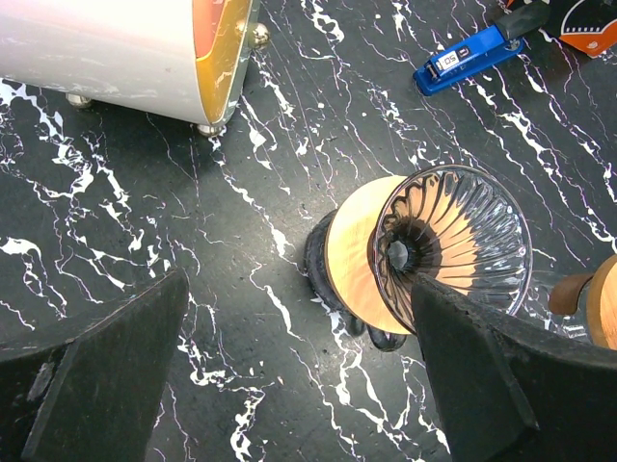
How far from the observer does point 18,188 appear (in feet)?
1.144

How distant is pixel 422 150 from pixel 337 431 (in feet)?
1.004

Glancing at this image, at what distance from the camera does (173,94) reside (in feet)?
0.803

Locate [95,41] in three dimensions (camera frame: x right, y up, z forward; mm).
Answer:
(-116, 108, 211)

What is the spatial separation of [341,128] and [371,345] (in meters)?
0.229

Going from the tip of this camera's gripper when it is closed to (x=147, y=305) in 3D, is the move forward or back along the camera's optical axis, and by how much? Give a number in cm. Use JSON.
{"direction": "back", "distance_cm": 3.7}

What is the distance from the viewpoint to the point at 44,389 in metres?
0.069

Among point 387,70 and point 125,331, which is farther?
point 387,70

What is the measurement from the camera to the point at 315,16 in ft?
1.393

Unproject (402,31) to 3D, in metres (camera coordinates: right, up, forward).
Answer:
(0.119, 0.238, 0.440)

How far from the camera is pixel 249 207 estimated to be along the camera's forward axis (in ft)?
1.247

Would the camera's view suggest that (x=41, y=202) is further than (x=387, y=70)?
No

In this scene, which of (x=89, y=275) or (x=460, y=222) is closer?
(x=460, y=222)

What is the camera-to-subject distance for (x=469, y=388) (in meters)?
0.096

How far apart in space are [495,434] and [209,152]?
35.2 cm

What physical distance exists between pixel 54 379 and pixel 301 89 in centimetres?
38.7

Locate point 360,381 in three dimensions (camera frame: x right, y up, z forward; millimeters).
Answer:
(58, -146, 371)

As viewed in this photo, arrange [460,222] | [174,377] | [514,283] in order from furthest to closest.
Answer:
1. [174,377]
2. [460,222]
3. [514,283]

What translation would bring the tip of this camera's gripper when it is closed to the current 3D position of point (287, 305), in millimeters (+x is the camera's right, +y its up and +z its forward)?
(-12, -52, 222)

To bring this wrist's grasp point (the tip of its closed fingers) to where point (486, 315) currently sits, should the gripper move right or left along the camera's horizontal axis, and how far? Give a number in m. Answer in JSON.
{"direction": "right", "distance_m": 0.050}

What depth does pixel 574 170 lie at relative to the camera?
0.448 meters

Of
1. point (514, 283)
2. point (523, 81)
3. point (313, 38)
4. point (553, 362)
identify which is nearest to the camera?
point (553, 362)

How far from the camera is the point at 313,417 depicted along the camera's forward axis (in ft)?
1.180

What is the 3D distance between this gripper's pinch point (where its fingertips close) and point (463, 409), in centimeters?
7.3

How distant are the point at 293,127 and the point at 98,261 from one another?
233 millimetres

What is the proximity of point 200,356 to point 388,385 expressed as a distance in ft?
0.611

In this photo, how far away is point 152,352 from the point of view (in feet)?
0.381
